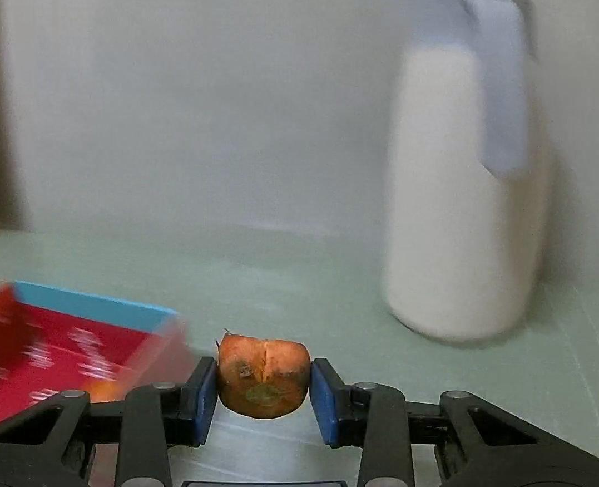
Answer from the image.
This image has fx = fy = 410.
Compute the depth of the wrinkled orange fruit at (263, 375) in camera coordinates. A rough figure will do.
12 cm
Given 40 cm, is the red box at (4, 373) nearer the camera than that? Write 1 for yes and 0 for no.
1
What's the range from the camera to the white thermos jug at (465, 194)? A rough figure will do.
25 cm
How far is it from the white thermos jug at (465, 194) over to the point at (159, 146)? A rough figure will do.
37 cm
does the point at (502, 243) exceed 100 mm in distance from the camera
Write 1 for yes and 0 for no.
1
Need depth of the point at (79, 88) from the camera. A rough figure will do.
49 cm
